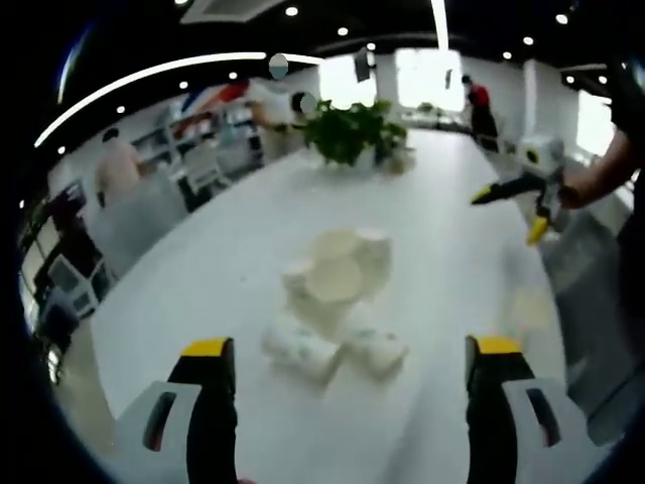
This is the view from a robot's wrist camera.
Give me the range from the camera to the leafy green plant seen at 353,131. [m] Approx. 0.603 m.
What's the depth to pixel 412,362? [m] Approx. 0.243 m.
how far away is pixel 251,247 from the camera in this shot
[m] Approx. 0.492 m.
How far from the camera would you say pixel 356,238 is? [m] Approx. 0.328 m.
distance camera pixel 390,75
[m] Approx. 3.672 m.
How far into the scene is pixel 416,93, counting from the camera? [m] Approx. 3.721 m.
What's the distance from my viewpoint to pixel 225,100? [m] Approx. 3.723 m.
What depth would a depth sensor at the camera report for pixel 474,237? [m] Approx. 0.422 m.
